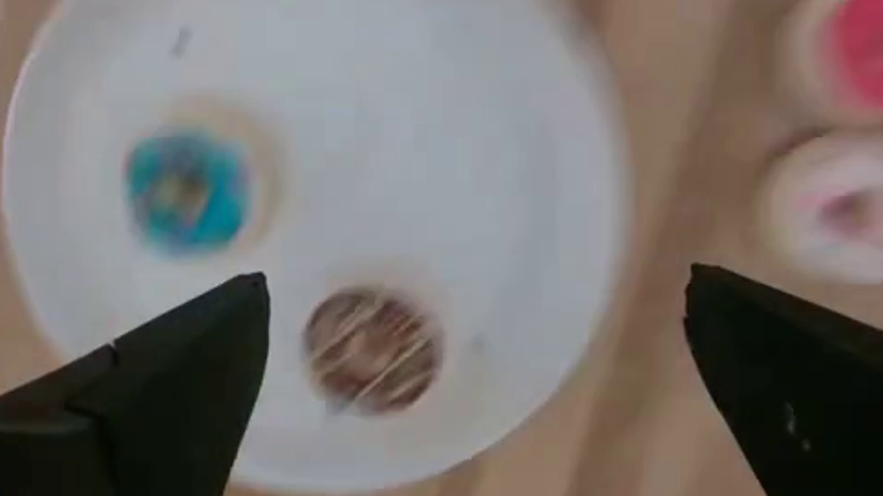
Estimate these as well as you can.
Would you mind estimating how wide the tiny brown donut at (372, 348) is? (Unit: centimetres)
4.9
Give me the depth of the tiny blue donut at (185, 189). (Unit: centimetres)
20.1
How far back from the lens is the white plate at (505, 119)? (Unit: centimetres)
19.1
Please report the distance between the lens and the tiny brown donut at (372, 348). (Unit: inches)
8.2
